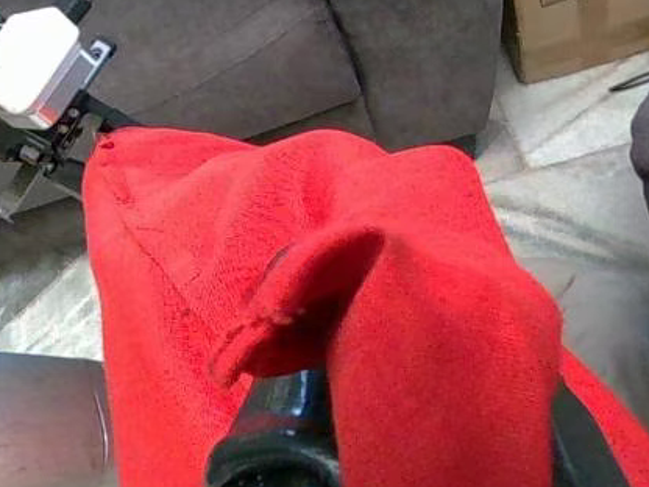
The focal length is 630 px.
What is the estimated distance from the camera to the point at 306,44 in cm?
82.0

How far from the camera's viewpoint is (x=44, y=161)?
0.306m

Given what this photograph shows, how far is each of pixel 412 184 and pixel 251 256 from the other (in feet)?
0.098

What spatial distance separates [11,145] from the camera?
0.974 feet

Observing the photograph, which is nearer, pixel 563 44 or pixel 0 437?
pixel 0 437

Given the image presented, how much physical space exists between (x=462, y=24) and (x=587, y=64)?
34.8 cm

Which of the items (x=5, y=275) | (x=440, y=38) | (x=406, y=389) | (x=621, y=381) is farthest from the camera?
(x=5, y=275)

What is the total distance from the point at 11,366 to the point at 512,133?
892 mm

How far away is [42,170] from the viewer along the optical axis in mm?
311

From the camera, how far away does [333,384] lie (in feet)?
0.200

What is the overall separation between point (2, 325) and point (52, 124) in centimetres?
107.6

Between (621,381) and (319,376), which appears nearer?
(319,376)

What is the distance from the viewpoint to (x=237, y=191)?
0.366 ft

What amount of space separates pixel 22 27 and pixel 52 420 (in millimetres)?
186

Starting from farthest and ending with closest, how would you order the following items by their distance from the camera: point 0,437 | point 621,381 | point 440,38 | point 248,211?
point 440,38, point 621,381, point 0,437, point 248,211

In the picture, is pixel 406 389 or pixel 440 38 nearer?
pixel 406 389

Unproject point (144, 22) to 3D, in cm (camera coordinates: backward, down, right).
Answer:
(-86.4, -31.0, -25.3)

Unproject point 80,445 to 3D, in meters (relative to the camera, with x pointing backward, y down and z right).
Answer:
(-0.315, 0.101, -0.123)

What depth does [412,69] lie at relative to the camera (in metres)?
0.868

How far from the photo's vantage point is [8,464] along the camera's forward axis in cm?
28.9

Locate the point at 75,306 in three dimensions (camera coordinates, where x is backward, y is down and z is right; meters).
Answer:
(-1.184, 0.119, -0.472)

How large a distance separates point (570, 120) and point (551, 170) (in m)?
0.104

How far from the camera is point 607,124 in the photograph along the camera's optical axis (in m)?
0.979
